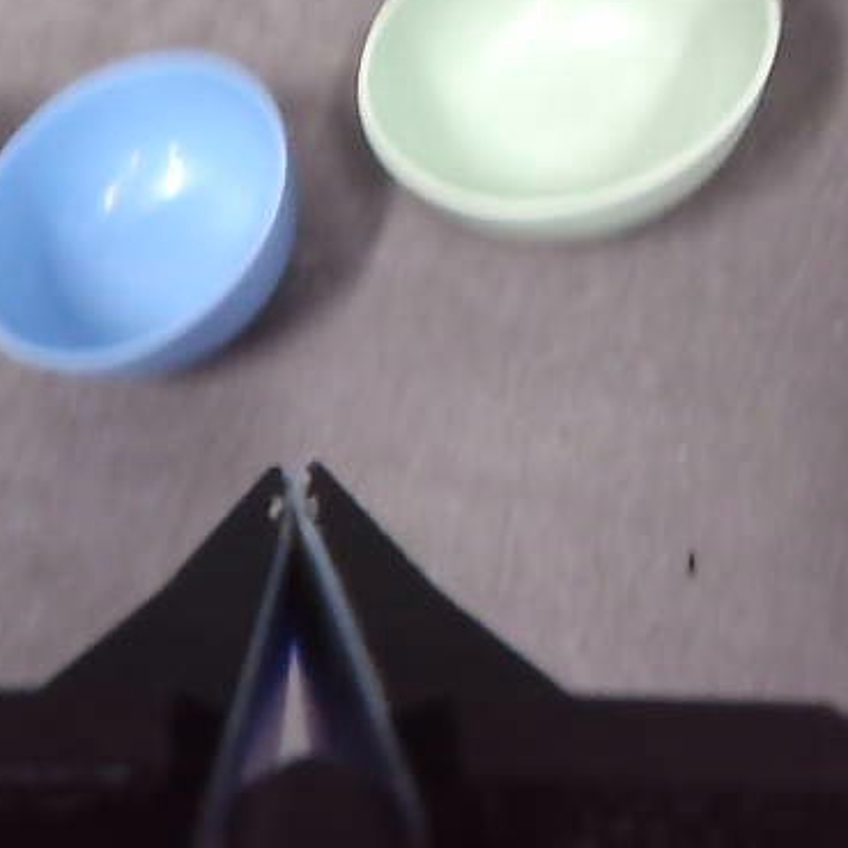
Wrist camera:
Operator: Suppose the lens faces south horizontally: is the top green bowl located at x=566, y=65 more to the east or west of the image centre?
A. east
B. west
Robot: B
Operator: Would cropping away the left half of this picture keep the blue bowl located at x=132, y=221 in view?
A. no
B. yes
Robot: A
